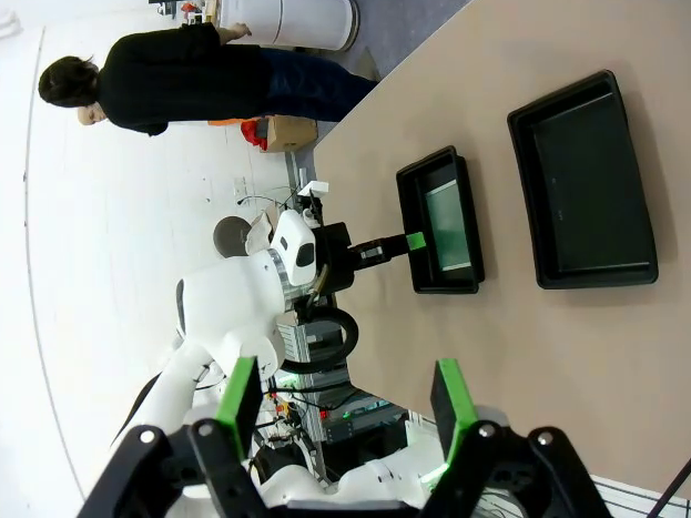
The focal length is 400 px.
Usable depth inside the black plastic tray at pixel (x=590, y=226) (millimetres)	29
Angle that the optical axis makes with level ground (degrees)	25
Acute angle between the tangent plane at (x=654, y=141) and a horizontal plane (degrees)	0
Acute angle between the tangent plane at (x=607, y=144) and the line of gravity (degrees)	89
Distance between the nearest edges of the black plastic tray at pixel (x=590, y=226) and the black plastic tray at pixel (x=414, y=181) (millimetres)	102
